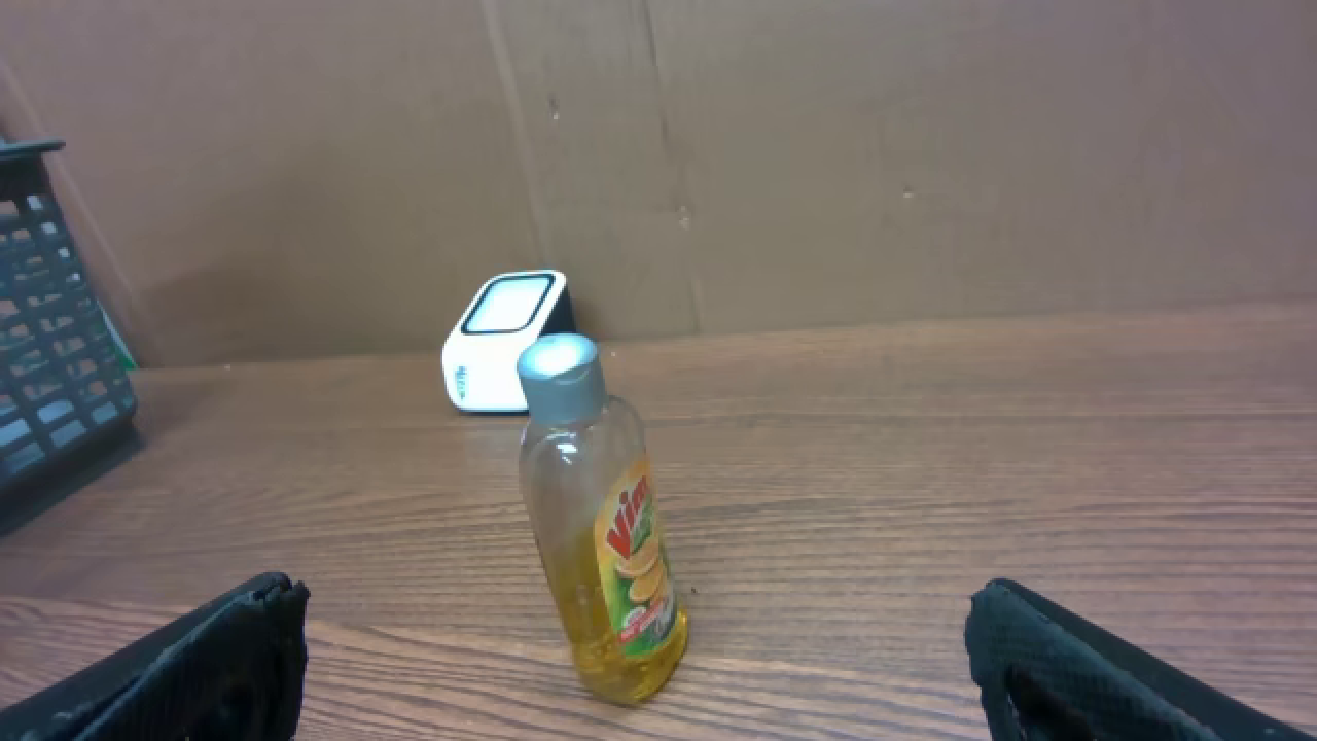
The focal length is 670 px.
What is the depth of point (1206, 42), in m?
0.453
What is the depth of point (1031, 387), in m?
0.463
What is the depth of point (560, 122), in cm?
59.8
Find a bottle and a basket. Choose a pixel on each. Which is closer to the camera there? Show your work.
Bottle: at (587, 486), depth ~ 25.4 cm
Basket: at (66, 392), depth ~ 57.1 cm
Comparison: 25.4 < 57.1
Answer: bottle
